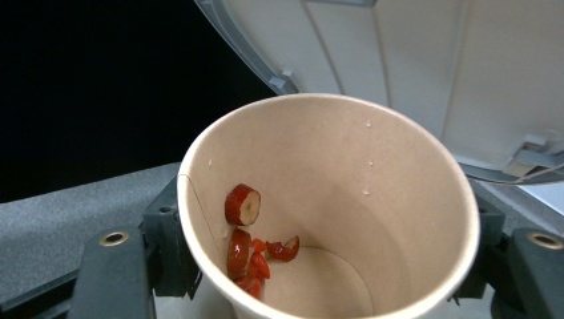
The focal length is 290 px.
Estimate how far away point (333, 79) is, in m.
0.181
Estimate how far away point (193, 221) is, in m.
0.069
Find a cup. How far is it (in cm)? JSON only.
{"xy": [371, 200], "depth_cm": 11.7}
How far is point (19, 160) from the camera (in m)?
0.887
